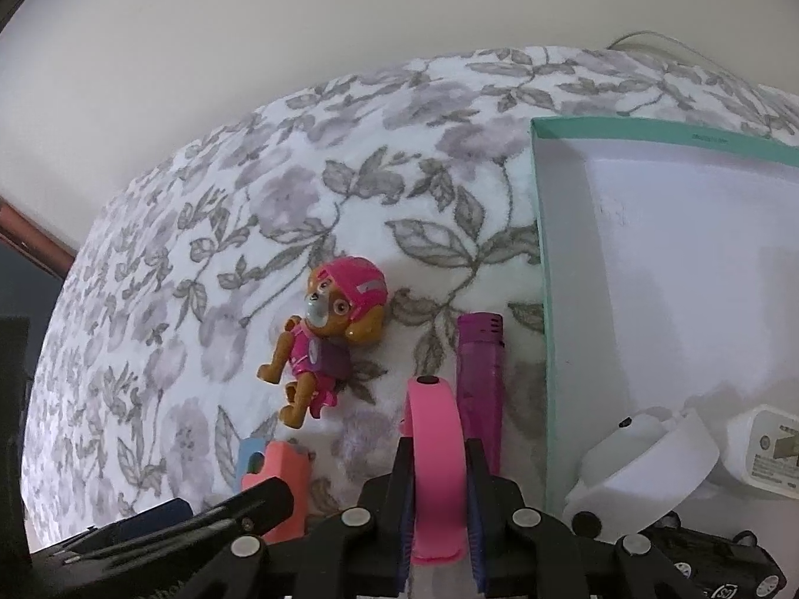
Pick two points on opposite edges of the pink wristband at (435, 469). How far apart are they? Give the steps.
True span: about 1.5 cm
Endpoints: (413, 471), (466, 467)
Span in pixels = sqrt((466 - 413)^2 + (471 - 467)^2) = 53 px
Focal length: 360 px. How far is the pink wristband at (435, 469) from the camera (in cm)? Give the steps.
Depth = focal length * true span / span in pixels = 360 * 1.5 / 53 = 10.2 cm
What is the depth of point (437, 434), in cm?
10.6
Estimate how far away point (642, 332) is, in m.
0.140
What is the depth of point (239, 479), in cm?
15.6
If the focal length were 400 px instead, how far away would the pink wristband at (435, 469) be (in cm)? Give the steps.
Depth = focal length * true span / span in pixels = 400 * 1.5 / 53 = 11.3 cm
